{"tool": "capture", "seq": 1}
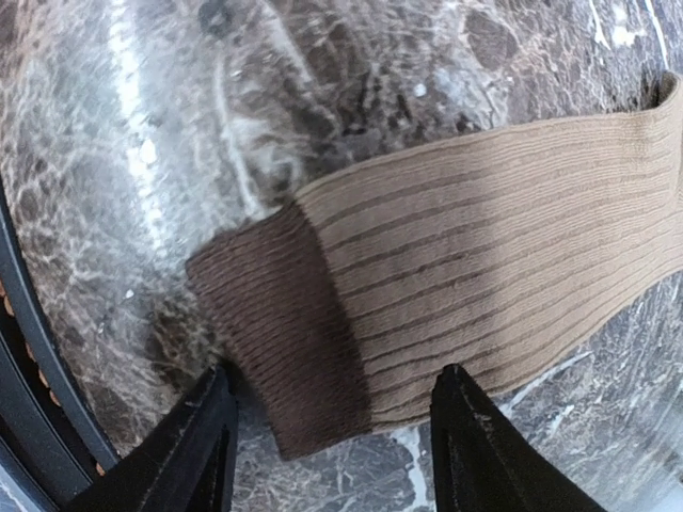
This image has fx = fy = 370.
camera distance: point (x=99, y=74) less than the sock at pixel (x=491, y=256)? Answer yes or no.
Yes
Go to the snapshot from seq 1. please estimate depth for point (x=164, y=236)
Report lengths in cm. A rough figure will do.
8 cm
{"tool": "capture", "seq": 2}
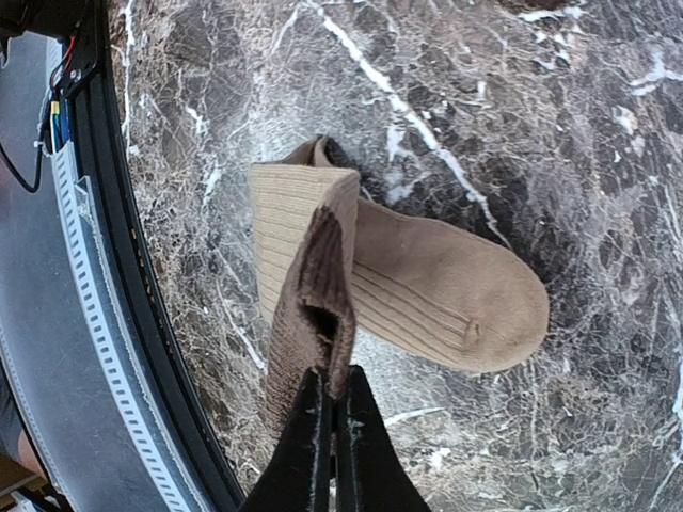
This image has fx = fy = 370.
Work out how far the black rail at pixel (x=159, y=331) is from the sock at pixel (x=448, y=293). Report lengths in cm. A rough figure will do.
22 cm
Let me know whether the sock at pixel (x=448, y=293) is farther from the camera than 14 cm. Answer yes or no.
Yes
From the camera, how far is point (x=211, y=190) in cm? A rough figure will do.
24 cm
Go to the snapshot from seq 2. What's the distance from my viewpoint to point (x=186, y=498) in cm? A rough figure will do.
29 cm
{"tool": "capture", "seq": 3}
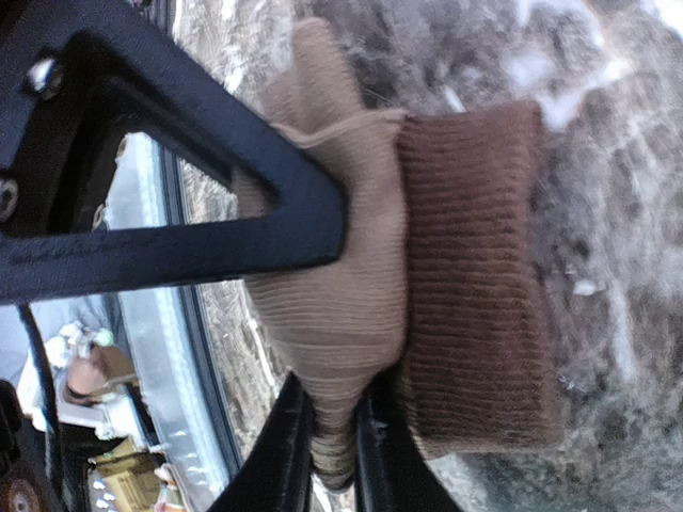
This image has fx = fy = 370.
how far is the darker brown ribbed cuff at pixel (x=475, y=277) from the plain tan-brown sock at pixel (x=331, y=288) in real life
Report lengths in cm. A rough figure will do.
3 cm
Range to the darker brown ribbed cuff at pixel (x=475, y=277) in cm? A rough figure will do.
6 cm
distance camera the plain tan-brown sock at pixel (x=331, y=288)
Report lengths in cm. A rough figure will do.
7 cm
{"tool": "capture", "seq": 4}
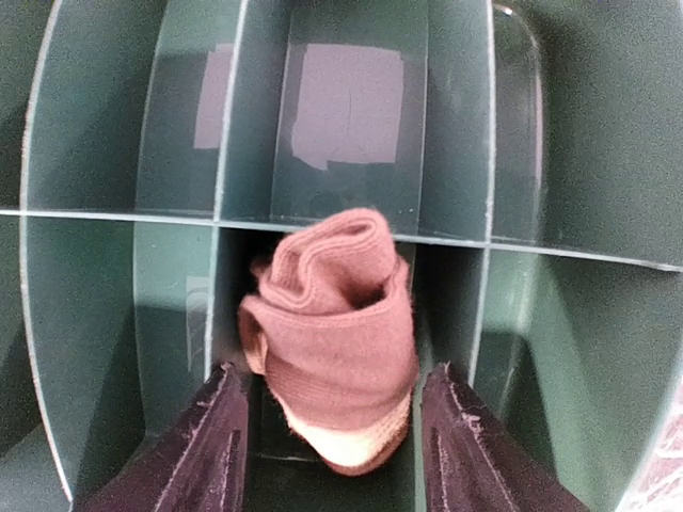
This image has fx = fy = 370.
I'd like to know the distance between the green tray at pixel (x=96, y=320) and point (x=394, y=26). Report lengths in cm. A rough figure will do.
17 cm
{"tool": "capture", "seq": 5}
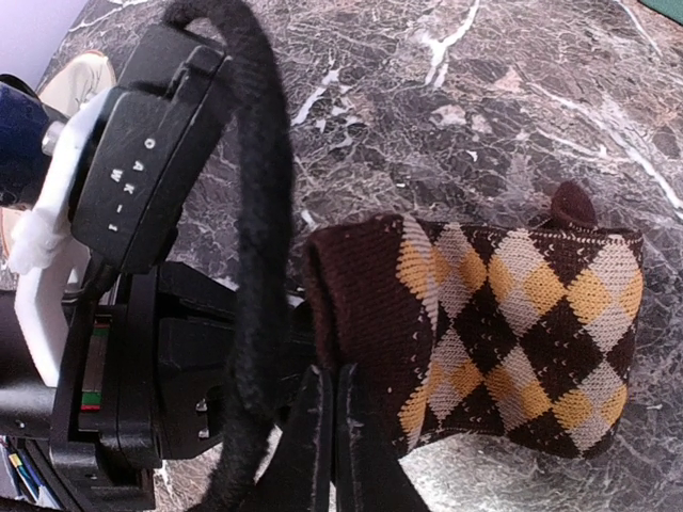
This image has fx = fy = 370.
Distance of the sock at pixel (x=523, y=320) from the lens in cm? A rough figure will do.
10 cm
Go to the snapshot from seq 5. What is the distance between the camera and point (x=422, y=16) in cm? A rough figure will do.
17 cm
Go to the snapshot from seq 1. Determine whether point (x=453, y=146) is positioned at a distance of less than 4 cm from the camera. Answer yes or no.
No
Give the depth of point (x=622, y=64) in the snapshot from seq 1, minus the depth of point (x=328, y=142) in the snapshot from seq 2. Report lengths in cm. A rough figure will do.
-11 cm
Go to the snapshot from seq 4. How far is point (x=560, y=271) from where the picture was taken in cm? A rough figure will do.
12 cm
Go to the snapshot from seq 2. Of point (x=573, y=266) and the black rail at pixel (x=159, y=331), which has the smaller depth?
Point (x=573, y=266)
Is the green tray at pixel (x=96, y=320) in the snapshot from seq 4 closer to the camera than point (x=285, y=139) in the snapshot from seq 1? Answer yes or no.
No
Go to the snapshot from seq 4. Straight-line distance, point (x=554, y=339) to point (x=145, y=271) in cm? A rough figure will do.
17 cm
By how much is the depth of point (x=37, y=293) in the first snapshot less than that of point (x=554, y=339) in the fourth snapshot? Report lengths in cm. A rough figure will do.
5 cm
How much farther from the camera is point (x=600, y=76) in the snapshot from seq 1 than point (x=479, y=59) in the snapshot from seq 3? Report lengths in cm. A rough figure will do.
3 cm
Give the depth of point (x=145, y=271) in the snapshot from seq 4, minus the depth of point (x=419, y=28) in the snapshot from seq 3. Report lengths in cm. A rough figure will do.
7 cm
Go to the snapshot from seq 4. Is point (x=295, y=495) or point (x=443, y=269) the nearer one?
Point (x=443, y=269)
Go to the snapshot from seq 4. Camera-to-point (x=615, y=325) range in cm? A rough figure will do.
9 cm
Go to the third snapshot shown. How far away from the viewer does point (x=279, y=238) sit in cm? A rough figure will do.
6 cm
